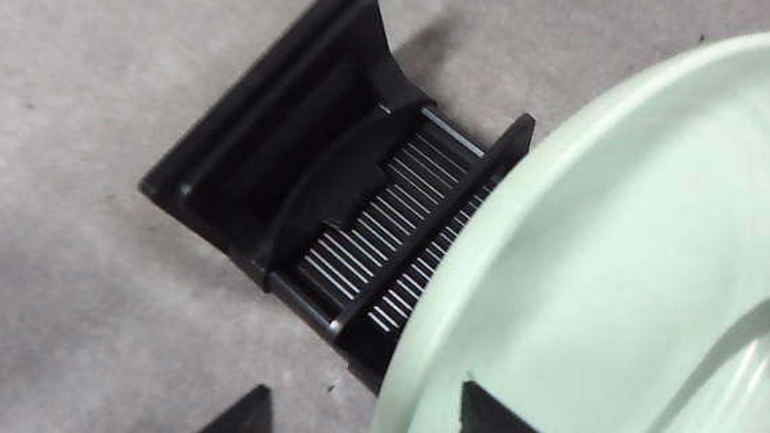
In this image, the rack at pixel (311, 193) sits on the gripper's left.
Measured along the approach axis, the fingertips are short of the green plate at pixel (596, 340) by 53mm.
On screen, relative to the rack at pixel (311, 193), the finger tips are lower.
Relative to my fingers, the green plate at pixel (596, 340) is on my right.
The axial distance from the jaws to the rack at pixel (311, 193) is 155mm.
